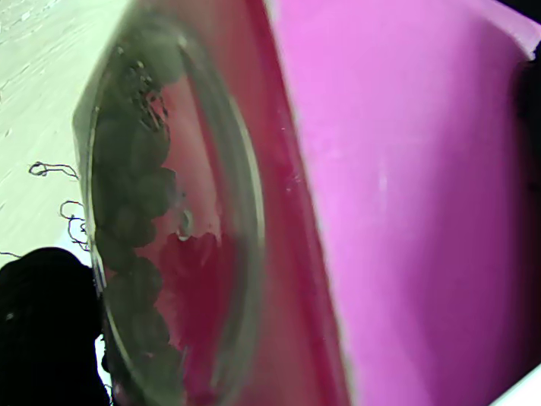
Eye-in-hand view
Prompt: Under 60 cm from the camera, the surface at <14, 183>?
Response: Yes.

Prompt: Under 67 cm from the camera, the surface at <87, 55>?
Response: Yes.

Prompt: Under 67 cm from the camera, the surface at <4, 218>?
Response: Yes.

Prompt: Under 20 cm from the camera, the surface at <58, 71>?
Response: No.

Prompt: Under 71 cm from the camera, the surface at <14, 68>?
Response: Yes.

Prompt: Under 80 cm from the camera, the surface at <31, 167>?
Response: Yes.

